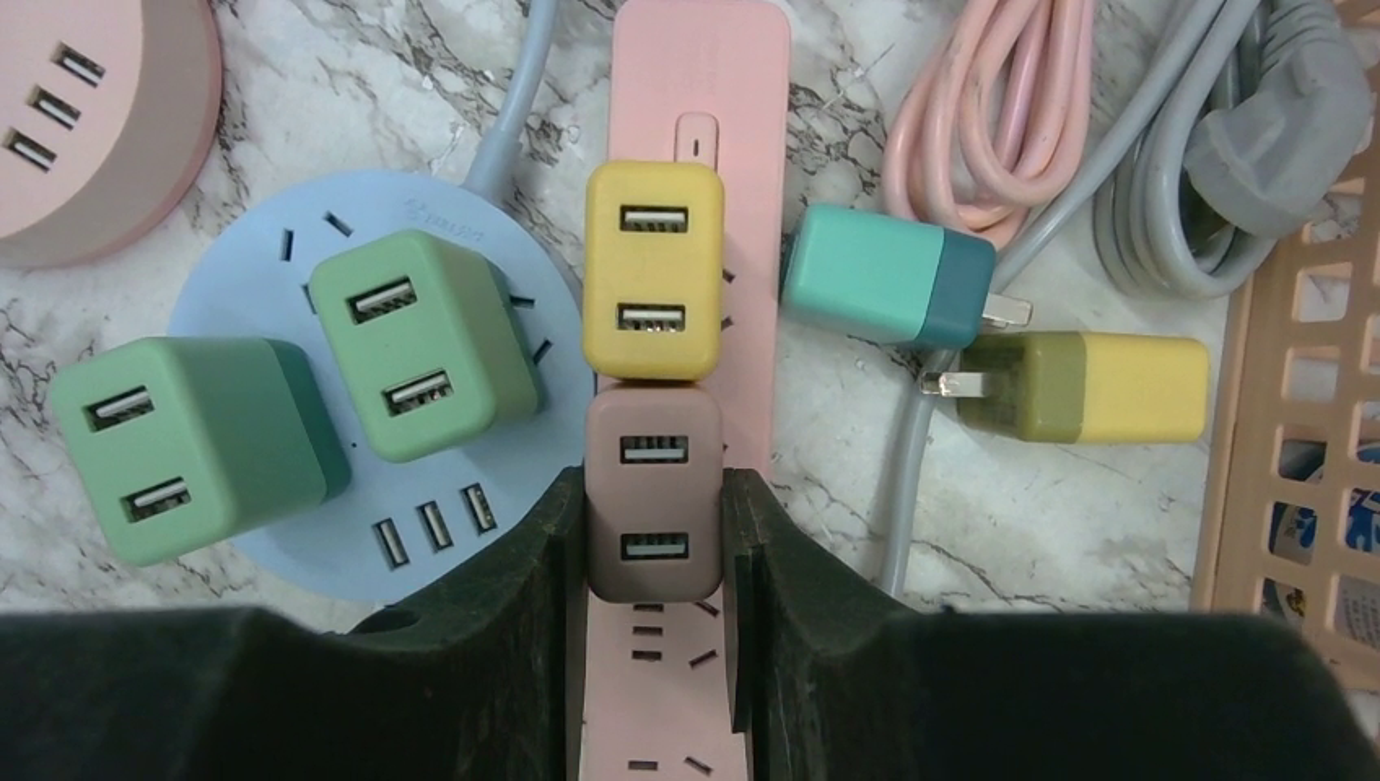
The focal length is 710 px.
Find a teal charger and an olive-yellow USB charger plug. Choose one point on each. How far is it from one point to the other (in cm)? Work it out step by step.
Teal charger: at (889, 277), depth ≈ 16.1 cm
Olive-yellow USB charger plug: at (1104, 389), depth ≈ 16.3 cm
Gap across the image ≈ 5.7 cm
Depth gap = 16.3 − 16.1 = 0.2 cm
Distance = √(gap across the image² + depth gap²) = √(5.7² + 0.2²) = 5.7 cm
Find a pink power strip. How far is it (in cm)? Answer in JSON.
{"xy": [702, 49], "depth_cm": 17.1}
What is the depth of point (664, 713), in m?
0.179
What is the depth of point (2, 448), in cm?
20.2
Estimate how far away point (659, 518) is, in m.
0.130
